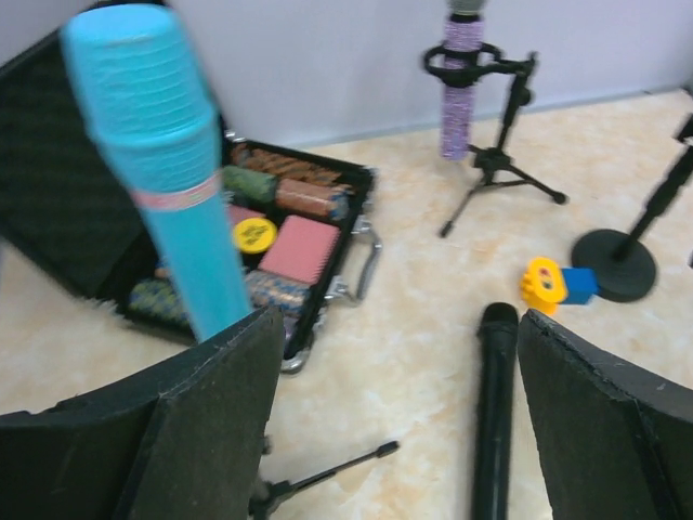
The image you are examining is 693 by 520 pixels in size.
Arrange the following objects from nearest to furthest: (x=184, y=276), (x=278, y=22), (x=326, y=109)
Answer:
(x=184, y=276), (x=278, y=22), (x=326, y=109)

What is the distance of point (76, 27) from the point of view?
0.529 feet

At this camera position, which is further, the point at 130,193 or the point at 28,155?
the point at 130,193

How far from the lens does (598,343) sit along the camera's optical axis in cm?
50.9

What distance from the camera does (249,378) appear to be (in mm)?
120

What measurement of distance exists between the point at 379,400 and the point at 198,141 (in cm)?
35.7

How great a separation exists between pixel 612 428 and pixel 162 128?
0.169m

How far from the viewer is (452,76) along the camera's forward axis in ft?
1.752

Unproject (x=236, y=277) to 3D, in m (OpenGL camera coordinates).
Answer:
(-0.057, -0.009, -0.252)

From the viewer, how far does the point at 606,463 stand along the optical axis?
0.259 ft

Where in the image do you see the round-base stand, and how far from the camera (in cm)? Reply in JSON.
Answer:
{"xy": [618, 271], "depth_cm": 54.6}

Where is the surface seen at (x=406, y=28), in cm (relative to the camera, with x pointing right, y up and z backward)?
(8.3, 31.8, -63.6)

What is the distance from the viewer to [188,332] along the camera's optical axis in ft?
1.606

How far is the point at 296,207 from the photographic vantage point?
1.955ft

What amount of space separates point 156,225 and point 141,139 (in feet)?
0.151

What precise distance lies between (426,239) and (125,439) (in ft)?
1.808

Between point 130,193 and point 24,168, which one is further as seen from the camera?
point 130,193

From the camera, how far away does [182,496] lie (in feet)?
0.282
